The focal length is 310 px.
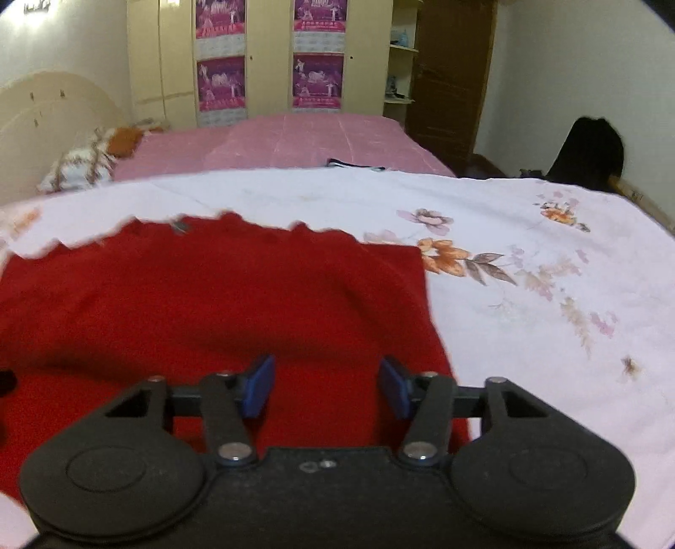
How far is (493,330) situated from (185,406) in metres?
0.206

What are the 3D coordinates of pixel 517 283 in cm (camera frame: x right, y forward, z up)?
(16.8, 24.8, 0.4)

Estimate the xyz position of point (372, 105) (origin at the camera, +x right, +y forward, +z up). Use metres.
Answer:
(0.329, 2.181, 1.442)

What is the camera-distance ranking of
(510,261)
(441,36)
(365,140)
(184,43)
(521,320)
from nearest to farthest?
1. (521,320)
2. (510,261)
3. (365,140)
4. (184,43)
5. (441,36)

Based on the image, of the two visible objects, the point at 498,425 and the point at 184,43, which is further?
the point at 184,43

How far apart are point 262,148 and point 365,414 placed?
1.220 m

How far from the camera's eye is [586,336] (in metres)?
0.202

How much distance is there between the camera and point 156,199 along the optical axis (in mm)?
340

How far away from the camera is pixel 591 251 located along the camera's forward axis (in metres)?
0.297

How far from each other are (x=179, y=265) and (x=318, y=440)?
0.153 m

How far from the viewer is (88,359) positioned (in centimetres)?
13.8

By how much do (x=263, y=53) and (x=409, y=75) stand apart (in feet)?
4.446

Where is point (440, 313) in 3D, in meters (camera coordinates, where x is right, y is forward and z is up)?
(0.080, 0.219, -0.019)

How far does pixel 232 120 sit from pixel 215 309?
8.129 ft

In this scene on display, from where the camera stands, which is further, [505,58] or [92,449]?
[505,58]

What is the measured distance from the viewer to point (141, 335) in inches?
5.59

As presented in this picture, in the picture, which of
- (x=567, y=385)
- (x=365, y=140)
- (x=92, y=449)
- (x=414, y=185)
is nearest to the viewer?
(x=92, y=449)

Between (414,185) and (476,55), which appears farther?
(476,55)

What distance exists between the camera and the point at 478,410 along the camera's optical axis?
0.282 feet

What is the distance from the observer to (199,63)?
5.816ft

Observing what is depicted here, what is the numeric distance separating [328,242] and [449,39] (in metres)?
3.145

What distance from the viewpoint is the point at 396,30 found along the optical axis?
2.001 m

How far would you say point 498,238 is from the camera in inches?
11.83
